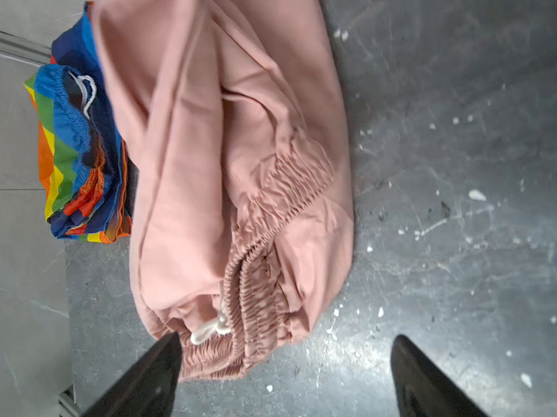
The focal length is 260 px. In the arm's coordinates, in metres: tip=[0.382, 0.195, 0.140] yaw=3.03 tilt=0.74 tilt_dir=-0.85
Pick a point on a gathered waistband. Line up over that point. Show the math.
Gathered waistband: at (272, 213)
Going straight down, the gripper lands at: (378, 266)
Error right in the picture ≈ -0.052 m
Error up in the picture ≈ 0.040 m
Picture right, in the arm's axes = (cos(yaw), sin(yaw)) = (cos(3.03), sin(3.03)) = (-0.994, 0.111)
Picture up, in the arm's axes = (-sin(yaw), cos(yaw)) = (-0.111, -0.994)
Move = error right × picture right + error up × picture up = -0.052 × (-0.994, 0.111) + 0.040 × (-0.111, -0.994) = (0.047, -0.046) m
Goal = tip + move = (0.382, 0.195) + (0.047, -0.046) = (0.429, 0.149) m
Distance to move = √(0.047² + (-0.046)²) = 0.066 m
Lined up to begin with (within 0.02 m)? 0.066 ≥ 0.02, so no
